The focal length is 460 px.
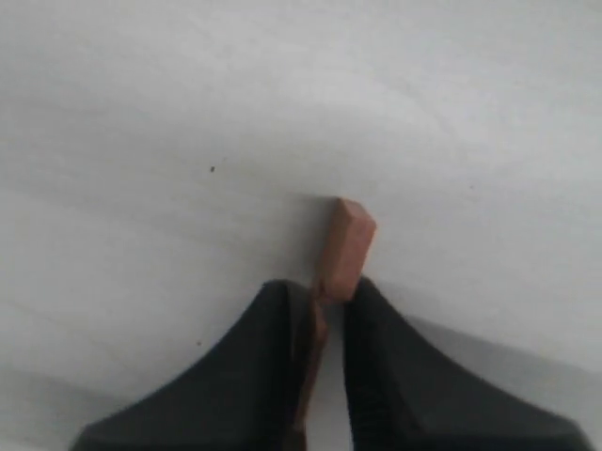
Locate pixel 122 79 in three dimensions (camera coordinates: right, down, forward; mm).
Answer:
(-44, -32, 116)

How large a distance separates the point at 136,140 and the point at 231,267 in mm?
41

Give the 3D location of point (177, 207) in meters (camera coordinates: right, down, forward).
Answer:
(-0.032, 0.000, 0.121)

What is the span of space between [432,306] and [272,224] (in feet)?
0.16

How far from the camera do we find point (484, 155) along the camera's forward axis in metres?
0.12

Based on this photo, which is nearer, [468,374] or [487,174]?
[468,374]

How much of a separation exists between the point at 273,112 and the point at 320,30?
23 mm

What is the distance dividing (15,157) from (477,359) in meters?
0.13

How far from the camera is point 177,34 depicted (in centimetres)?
11.4

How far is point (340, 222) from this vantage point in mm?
109

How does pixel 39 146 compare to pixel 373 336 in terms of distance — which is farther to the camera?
pixel 39 146

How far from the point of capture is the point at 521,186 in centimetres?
12.0

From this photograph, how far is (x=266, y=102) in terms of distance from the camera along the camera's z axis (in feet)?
0.38

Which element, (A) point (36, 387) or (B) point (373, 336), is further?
(A) point (36, 387)

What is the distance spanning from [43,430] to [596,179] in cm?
16.3

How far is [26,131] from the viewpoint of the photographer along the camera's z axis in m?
0.12

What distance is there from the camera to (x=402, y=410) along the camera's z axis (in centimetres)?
6.0

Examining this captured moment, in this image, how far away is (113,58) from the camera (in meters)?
0.12

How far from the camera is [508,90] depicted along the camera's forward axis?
11.6 cm

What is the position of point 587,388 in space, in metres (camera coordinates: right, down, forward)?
(0.080, 0.050, 0.129)

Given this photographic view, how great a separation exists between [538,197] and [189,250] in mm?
92
